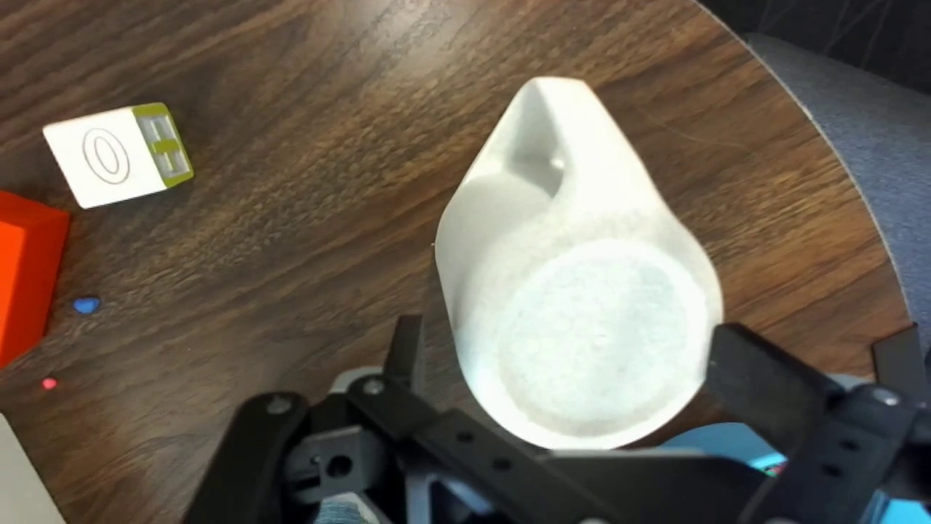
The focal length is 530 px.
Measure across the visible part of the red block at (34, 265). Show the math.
Real size ≈ 6.3 cm
Opposite edges: (34, 201), (34, 346)
Size in the image = 346 − 201 = 145 px
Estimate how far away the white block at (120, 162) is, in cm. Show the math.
Real size ≈ 3.1 cm
Opposite edges: (109, 111), (128, 198)
Size in the image = √((128 − 109)² + (198 − 111)²) = 89 px
Distance from the camera = focal length × real size / size in the image = 530 × 3.1 / 89 = 18.5 cm
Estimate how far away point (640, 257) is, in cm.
13.6
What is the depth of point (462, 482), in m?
0.082
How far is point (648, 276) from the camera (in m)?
0.139
